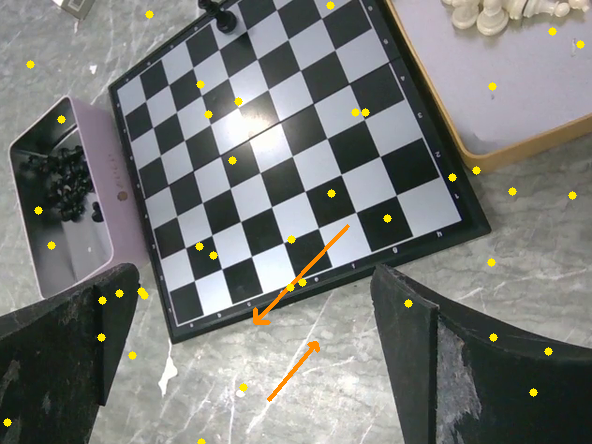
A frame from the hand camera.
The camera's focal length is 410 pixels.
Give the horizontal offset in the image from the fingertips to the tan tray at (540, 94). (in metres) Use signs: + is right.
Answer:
0.186
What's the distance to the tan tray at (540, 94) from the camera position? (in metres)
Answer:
0.270
